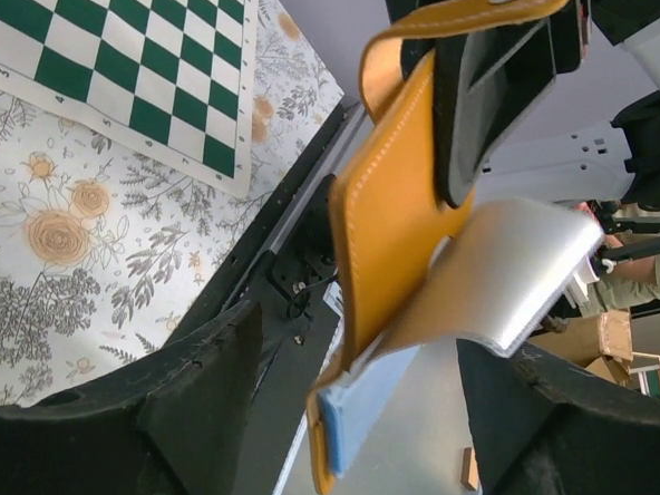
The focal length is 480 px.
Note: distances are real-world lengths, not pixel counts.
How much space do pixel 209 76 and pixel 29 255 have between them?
277 millimetres

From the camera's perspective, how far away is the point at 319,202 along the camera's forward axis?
0.578 meters

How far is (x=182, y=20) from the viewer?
0.520 m

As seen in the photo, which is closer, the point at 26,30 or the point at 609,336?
the point at 26,30

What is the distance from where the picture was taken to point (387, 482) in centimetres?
52.1

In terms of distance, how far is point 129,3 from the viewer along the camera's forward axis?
47.2 cm

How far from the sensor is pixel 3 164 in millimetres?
342

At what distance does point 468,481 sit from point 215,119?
556mm

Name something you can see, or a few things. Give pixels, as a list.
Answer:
- orange cover (384, 219)

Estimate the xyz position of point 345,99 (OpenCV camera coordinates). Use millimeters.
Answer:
(24, -227, 740)

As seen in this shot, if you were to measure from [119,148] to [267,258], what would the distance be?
0.168 m

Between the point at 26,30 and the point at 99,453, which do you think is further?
the point at 26,30

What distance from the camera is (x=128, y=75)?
0.443 metres

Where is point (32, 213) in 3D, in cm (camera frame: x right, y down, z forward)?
(-20.6, -2.4, 34.5)

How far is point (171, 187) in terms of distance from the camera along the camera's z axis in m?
0.441

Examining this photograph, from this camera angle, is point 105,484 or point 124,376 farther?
point 124,376

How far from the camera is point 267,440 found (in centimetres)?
42.2

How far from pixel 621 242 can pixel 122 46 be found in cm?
129.9
